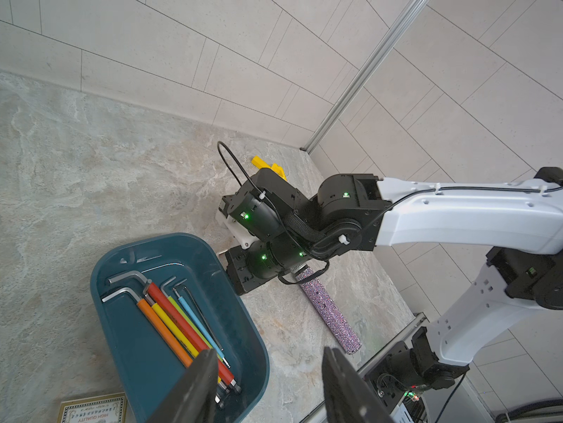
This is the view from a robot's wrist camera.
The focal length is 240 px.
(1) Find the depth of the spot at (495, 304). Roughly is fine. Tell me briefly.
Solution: It's roughly 34 centimeters from the lens.
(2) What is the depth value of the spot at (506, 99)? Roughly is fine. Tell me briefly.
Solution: Close to 59 centimeters.
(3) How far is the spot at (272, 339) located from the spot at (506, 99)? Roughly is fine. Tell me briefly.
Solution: Straight line: 74 centimeters.
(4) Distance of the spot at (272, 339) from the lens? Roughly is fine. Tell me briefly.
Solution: It's 40 centimeters away.
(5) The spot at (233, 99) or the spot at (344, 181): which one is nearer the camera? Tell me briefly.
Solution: The spot at (344, 181), by the look of it.
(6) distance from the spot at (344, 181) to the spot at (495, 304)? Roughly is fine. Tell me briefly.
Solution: Roughly 28 centimeters.
